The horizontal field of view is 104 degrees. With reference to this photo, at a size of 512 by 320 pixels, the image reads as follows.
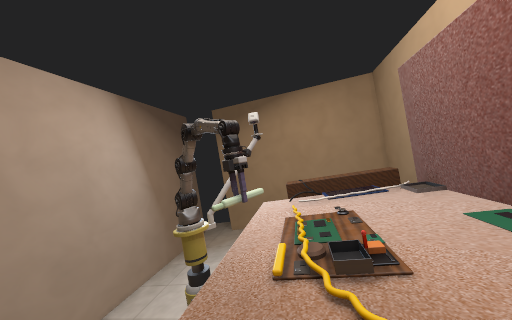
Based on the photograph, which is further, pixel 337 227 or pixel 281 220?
pixel 281 220

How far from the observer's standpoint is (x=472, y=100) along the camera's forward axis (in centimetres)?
138.1

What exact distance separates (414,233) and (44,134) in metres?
2.52

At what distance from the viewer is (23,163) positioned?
1466 millimetres

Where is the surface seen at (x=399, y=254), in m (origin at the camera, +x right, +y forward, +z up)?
(0.499, 0.702, -0.328)

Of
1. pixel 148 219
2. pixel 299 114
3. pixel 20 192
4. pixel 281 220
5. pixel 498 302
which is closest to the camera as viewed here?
pixel 498 302

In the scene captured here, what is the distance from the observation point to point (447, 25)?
1.48 m

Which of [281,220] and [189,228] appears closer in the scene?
[189,228]

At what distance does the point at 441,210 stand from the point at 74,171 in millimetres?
2658

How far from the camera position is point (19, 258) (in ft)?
4.48

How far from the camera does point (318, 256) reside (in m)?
0.74

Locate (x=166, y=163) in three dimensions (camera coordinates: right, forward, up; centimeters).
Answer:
(-134.2, 303.2, -5.2)

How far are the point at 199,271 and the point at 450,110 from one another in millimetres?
2121

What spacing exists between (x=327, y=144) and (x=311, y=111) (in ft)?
1.96

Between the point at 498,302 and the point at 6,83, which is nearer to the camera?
the point at 498,302

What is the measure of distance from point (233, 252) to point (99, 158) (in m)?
1.88

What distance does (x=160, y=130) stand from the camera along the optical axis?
302.6 centimetres

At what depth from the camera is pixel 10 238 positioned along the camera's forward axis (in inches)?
52.78

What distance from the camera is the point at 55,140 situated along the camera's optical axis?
5.530ft

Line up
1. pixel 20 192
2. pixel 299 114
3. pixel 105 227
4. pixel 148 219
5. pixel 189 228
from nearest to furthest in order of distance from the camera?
pixel 189 228 → pixel 20 192 → pixel 105 227 → pixel 148 219 → pixel 299 114

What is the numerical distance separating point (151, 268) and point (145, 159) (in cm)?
133.9

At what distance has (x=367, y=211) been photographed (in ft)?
3.92

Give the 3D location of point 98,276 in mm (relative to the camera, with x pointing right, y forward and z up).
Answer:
(-1428, 1833, -1056)
